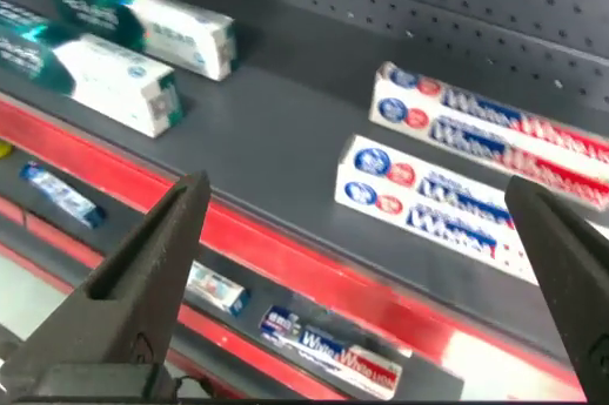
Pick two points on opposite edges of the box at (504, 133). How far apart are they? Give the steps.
True size: about 5.2 cm
Edge pixels: (493, 168), (513, 108)
Size in the image = sqrt((513 - 493)^2 + (168 - 108)^2) = 63 px
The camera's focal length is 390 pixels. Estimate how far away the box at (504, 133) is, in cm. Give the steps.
Depth = focal length * true size / size in the image = 390 * 5.2 / 63 = 32.2 cm
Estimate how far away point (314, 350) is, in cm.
58.2
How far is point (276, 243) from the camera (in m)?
0.287
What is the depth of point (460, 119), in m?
0.317
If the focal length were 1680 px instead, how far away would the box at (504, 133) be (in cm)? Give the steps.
Depth = focal length * true size / size in the image = 1680 * 5.2 / 63 = 138.7 cm
